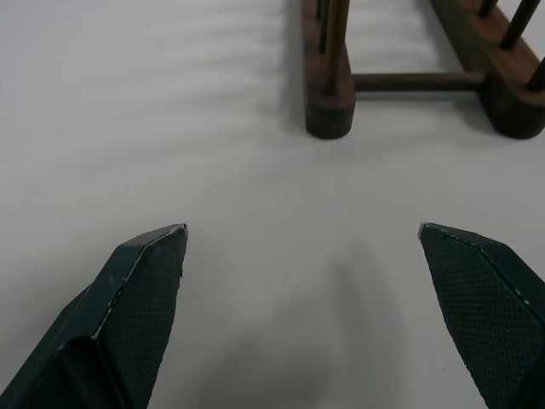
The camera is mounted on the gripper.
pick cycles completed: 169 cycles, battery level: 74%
Q1. Find the depth of the spot at pixel column 296, row 91. Tell me briefly.
A1. I'd estimate 7.3 in.

Q2. The spot at pixel column 407, row 363 or the rack seen at column 409, row 81, which one's closer? Tell me briefly.
A2. The spot at pixel column 407, row 363 is closest.

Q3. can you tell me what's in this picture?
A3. a dark brown wooden rack with upright pegs sits on a plain white surface, with two dark gripper fingers in the lower corners.

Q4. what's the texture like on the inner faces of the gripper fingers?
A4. a fine grid-like mesh

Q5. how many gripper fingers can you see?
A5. two

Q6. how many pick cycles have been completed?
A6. 169 pick cycles have been completed.

